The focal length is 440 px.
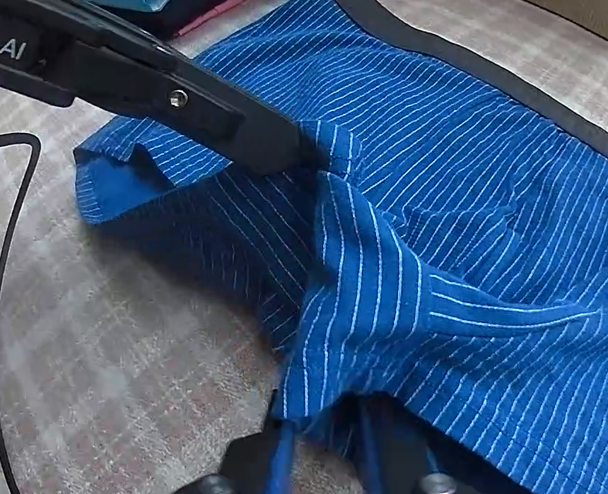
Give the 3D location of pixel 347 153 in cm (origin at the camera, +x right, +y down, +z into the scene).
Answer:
(1.2, -2.6, 12.1)

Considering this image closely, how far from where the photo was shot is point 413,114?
20.8 centimetres

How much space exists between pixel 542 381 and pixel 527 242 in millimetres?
63

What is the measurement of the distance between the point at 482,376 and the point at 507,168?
11.0cm

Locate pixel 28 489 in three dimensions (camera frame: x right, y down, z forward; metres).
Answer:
(-0.118, 0.098, 0.135)

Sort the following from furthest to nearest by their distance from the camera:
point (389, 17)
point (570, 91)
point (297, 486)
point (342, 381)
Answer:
1. point (389, 17)
2. point (570, 91)
3. point (297, 486)
4. point (342, 381)

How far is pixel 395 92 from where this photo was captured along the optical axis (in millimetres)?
220

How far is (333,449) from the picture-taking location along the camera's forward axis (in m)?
0.134

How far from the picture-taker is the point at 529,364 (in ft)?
0.380

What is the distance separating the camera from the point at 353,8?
26.7cm

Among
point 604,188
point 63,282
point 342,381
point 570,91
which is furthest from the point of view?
point 570,91

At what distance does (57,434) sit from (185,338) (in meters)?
0.071

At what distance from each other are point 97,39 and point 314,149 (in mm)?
68

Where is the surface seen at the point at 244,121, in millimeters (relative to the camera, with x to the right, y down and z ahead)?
(-16, -34, 115)

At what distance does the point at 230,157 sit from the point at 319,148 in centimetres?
2.5

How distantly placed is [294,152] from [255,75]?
14.0cm

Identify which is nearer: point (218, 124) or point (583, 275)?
point (218, 124)

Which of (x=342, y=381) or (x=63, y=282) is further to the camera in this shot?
(x=63, y=282)

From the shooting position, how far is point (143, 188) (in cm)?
20.6

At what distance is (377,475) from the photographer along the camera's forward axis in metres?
0.078

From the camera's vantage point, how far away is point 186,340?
0.166 meters

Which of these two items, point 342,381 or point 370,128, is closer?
point 342,381

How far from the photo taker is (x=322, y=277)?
10.7 cm
